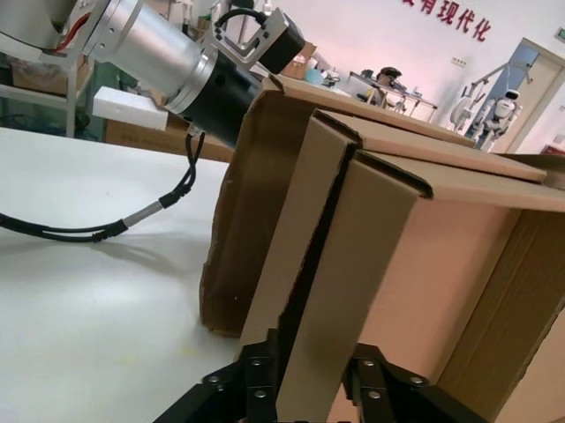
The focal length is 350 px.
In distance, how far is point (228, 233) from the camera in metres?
0.318

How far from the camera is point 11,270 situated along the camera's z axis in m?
0.340

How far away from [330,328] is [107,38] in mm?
288

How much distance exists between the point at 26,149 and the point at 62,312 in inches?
13.49

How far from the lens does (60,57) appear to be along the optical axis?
0.936ft

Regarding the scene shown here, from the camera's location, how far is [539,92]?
6.990 m

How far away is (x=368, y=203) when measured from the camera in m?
0.155

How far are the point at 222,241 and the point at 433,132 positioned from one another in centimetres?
20.5

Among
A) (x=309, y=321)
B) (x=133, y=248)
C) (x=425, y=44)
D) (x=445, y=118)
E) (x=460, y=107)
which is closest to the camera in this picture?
(x=309, y=321)

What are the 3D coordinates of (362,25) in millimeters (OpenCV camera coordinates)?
(1190, -2871, 5241)

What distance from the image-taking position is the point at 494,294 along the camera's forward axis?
281 mm

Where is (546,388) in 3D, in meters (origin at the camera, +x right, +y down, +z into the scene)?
(0.229, 0.153, 0.300)

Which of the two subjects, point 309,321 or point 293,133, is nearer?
point 309,321

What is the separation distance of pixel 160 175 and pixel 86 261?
24.5 cm

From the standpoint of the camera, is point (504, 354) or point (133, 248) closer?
point (504, 354)

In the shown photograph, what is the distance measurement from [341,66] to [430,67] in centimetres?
168.5

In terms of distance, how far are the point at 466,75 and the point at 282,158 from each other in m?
7.243

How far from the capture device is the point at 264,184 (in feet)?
1.007

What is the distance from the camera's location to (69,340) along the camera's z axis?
0.299 m

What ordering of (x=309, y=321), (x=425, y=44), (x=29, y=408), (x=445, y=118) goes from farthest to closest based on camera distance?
(x=445, y=118) > (x=425, y=44) > (x=29, y=408) > (x=309, y=321)

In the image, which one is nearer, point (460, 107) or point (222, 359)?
point (222, 359)

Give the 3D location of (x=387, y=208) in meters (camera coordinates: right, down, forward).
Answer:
(0.043, -0.002, 0.145)

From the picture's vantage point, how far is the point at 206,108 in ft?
1.120
